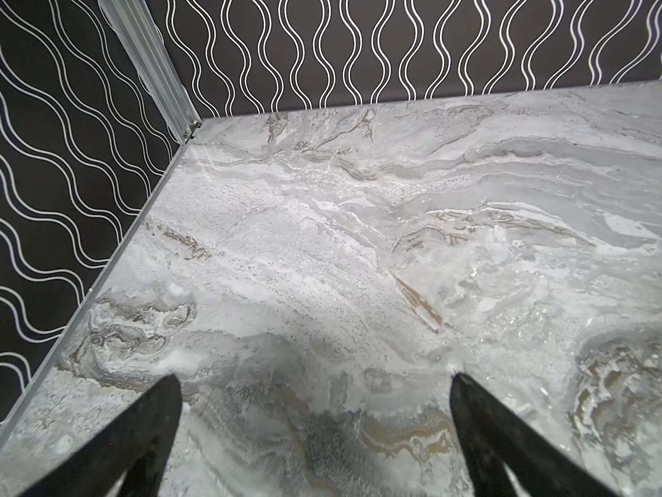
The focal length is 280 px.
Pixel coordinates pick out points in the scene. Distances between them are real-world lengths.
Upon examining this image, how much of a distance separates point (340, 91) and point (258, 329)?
1.188ft

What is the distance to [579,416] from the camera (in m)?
0.168

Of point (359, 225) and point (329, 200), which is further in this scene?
point (329, 200)

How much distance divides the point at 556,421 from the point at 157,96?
557mm

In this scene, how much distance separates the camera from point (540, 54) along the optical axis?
379 mm

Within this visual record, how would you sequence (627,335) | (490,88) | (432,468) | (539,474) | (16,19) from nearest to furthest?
(539,474)
(432,468)
(627,335)
(16,19)
(490,88)

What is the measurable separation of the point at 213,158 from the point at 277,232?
16.7 cm

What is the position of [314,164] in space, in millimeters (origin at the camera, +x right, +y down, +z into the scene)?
(-20, -95, 332)

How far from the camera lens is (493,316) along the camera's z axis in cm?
20.6

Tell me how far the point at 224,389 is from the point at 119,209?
294 mm

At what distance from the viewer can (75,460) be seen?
0.060m

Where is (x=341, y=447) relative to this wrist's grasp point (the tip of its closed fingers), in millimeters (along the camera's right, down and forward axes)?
(11, 63, 74)

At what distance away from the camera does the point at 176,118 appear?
43.4 centimetres

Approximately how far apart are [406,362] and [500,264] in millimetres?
110

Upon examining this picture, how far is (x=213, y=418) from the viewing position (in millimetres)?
185

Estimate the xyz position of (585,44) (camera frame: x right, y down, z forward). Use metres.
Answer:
(0.332, -0.249, 0.368)

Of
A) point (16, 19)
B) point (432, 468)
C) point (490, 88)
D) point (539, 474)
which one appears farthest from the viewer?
point (490, 88)

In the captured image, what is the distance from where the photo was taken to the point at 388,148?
33.3cm

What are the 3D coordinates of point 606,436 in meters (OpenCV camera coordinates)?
(0.151, 0.096, 0.162)

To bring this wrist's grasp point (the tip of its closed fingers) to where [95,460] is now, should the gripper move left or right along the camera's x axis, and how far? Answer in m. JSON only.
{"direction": "left", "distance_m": 0.048}

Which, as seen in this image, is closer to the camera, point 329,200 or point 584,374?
point 584,374

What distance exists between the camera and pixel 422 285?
0.741 feet

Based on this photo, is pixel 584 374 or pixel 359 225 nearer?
pixel 584 374

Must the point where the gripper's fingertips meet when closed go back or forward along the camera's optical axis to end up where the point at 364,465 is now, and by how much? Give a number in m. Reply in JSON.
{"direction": "forward", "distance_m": 0.068}

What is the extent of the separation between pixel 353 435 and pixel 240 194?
248 millimetres

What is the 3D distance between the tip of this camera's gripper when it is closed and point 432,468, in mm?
111

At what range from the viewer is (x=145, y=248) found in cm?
28.0
